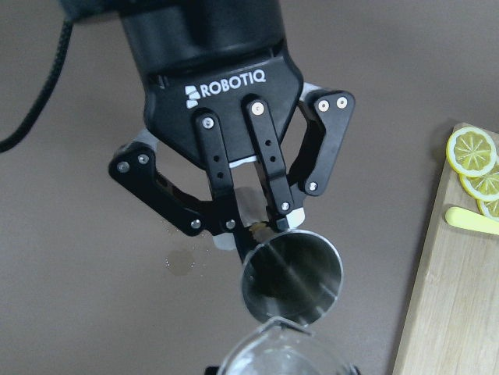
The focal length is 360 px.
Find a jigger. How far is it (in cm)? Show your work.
Pixel: (292, 275)
Edges: (243, 272), (341, 282)
Span in the image = sqrt((341 - 243)^2 + (282 - 272)^2) = 99 px
Real span: about 4.6 cm
Distance = focal length * real span / span in the image = 360 * 4.6 / 99 = 16.7 cm
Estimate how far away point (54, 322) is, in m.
0.38
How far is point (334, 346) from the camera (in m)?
0.41
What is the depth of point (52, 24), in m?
0.40
